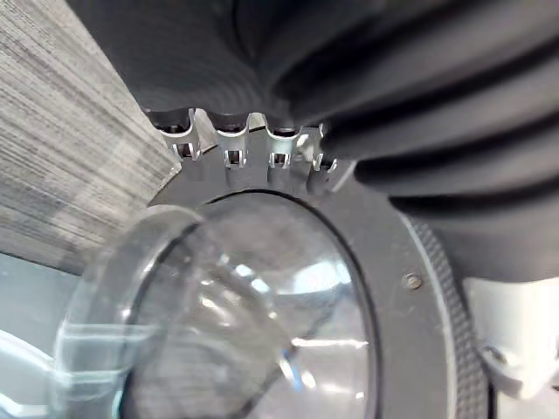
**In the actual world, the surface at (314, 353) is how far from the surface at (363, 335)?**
Roughly 3.4 cm

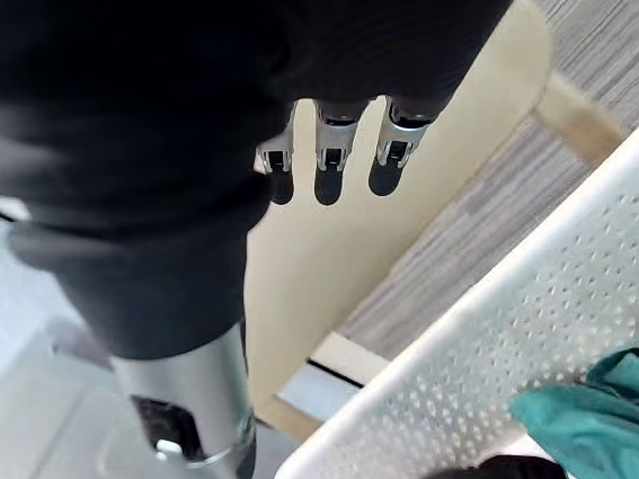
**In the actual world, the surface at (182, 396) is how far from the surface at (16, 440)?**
Roughly 40.5 cm

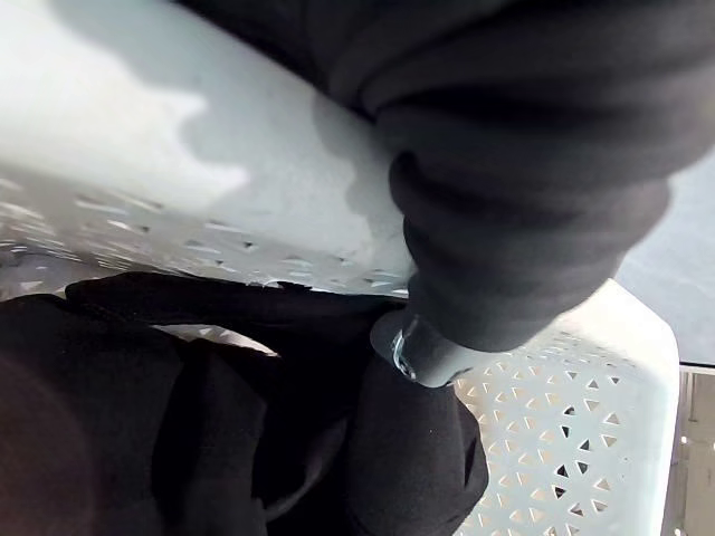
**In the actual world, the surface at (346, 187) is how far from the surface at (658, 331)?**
Roughly 15.3 cm

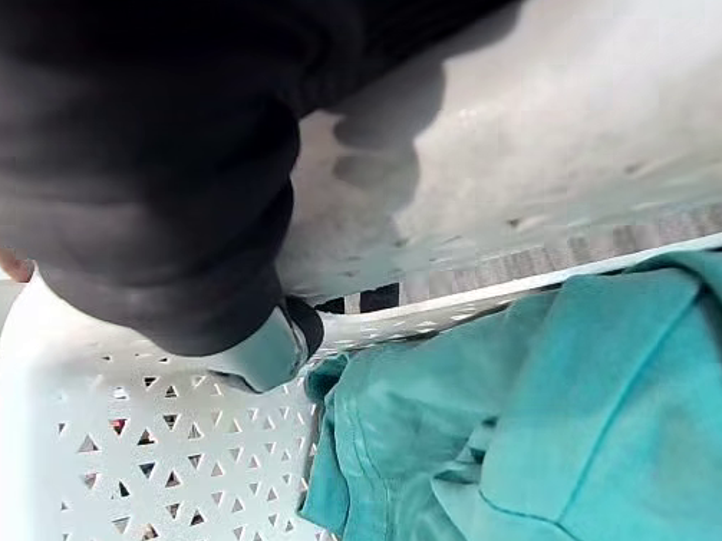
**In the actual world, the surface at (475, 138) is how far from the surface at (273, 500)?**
Roughly 18.7 cm

